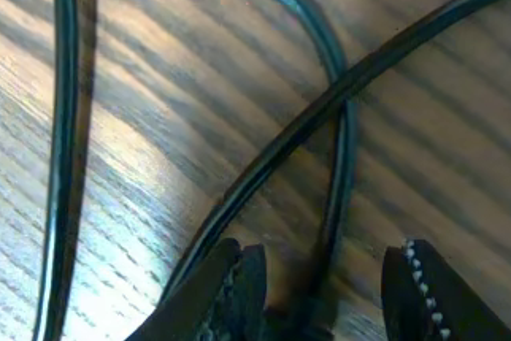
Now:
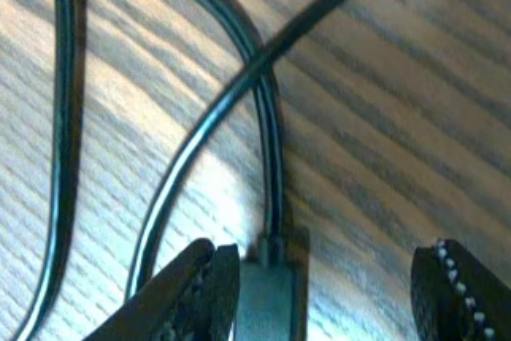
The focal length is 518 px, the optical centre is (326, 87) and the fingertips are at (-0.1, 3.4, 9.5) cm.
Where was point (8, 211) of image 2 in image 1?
out of view
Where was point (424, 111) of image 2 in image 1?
[476, 180]
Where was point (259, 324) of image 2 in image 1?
out of view
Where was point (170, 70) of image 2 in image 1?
[192, 127]
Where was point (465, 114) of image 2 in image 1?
out of view
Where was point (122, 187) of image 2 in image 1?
[130, 264]
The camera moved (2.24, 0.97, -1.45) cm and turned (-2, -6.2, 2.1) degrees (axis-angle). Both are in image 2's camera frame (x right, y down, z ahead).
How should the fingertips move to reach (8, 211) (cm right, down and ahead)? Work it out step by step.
Match in image 1: out of view, so can't triangulate
Estimated depth ≈ 12.8 cm
Right of the camera = (x − centre x) × depth ÷ focal length = (8 − 326) × 12.8 ÷ 518 = -7.9 cm
Down from the camera = (y − centre y) × depth ÷ focal length = (211 − 87) × 12.8 ÷ 518 = 3.1 cm
Offset = (right, down, depth) − fingertips = (-7.9, 3.1, 12.8) − (-0.1, 3.4, 9.5) = (-7.8, -0.3, 3.3) cm
Would closing now pinch that exact spot? no
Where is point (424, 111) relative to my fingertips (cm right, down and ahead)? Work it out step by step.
Match in image 1: (476, 180)
Lens distortion: small
Without the rotation = (476, 180) rotated by (2, 6.2, -2.1) degrees = (541, 158)
Disparity in x = 541 − 424 = 117 px
Pixels from centre = 541 − 326 = 215 px
Depth = (focal length × move right − pixels from centre × move ahead) ÷ disparity = (518 × 2.24 − 215 × (-1.45)) ÷ 117 = (1160.32 − (-311.75)) ÷ 117 = 1472.07 ÷ 117 = 12.6 cm
Right of the camera = (x − centre x) × depth ÷ focal length = (424 − 326) × 12.6 ÷ 518 = 2.4 cm
Down from the camera = (y − centre y) × depth ÷ focal length = (111 − 87) × 12.6 ÷ 518 = 0.6 cm
Offset = (right, down, depth) − fingertips = (2.4, 0.6, 12.6) − (-0.1, 3.4, 9.5) = (2.5, -2.8, 3.1) cm
Would closing now pinch that exact spot? no
